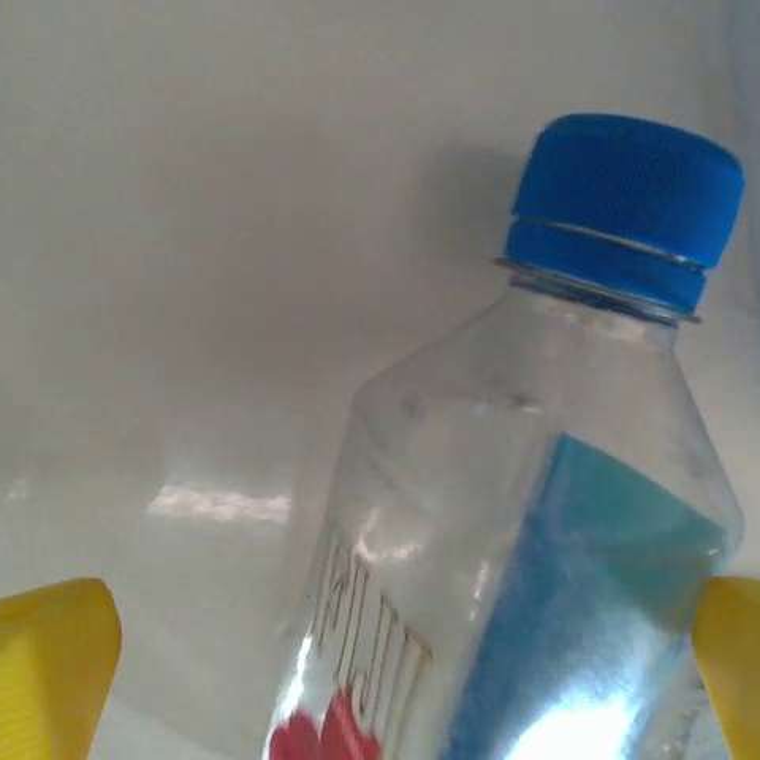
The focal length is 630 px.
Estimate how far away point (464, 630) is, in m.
0.083
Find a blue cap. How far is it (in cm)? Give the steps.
Position in the image: (626, 201)
Endpoints: (524, 175), (729, 235)
Size in the image = √((729 - 524)² + (235 - 175)²) = 214 px
Real size ≈ 2.8 cm
Distance from the camera = focal length · real size / size in the image = 630 · 2.8 / 214 = 8.2 cm
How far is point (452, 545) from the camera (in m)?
0.085
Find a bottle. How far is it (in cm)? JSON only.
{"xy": [531, 518], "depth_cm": 8.2}
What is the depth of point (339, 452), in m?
0.124
